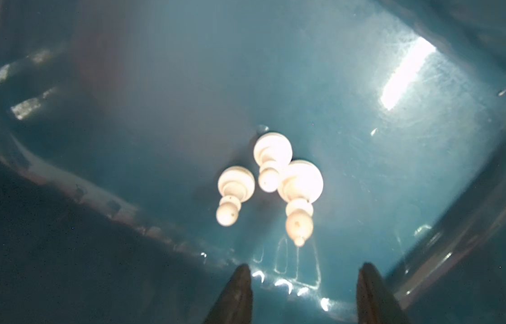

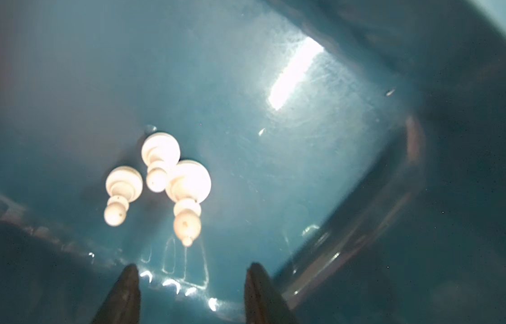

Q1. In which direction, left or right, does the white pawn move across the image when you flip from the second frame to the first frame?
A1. Right

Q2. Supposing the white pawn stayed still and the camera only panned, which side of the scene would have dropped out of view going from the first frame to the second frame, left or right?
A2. Left

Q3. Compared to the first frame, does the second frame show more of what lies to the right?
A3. Yes

